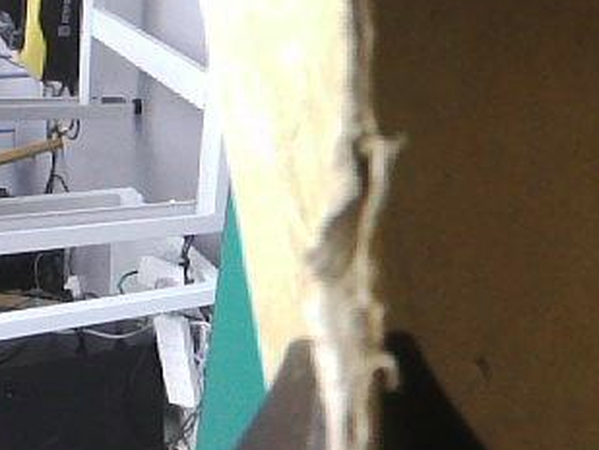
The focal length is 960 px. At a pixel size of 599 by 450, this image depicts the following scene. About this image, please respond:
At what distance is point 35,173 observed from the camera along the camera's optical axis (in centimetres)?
383.4

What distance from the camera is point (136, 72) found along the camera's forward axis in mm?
3124

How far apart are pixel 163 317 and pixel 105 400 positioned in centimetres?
24.4

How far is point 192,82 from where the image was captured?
93.42 inches

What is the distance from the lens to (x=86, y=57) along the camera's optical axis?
3.152m

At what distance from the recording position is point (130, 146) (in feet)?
10.513

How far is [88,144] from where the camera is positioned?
357.0cm

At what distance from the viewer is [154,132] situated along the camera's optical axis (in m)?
3.001

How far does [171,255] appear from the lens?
2604mm

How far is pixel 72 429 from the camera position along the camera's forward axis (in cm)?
239.9

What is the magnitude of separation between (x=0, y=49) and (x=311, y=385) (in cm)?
394.9

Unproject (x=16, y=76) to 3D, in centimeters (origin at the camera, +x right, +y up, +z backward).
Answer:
(-109.8, 58.1, -376.8)

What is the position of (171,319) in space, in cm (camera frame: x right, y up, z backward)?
(-31.4, -23.0, -241.3)

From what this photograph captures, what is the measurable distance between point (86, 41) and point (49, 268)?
85.6cm

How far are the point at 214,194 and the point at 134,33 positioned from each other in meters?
0.677

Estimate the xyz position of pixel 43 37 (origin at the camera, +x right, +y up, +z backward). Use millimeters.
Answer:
(-919, 676, -3466)
